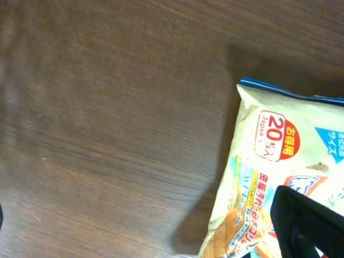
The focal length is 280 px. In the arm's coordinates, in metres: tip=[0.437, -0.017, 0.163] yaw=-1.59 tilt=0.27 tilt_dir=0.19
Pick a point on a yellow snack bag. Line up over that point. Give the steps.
Yellow snack bag: pixel (290, 173)
Going straight down, the gripper lands at: (148, 106)
Error right in the image ~ 0.115 m
Error up in the image ~ -0.041 m
Image right, in the arm's axes = (cos(yaw), sin(yaw)) = (cos(-1.59), sin(-1.59)) = (-0.019, -1.000)
Image up, in the arm's axes = (-sin(yaw), cos(yaw)) = (1.000, -0.019)
Move = error right * image right + error up * image up = 0.115 * (-0.019, -1.000) + (-0.041) * (1.000, -0.019) = (-0.043, -0.114) m
New position = tip + move = (0.437, -0.017) + (-0.043, -0.114) = (0.394, -0.131) m
Length of the move = sqrt((-0.043)**2 + (-0.114)**2) = 0.122 m
Lined up before moving (within 0.02 m)? 0.122 >= 0.02, so no
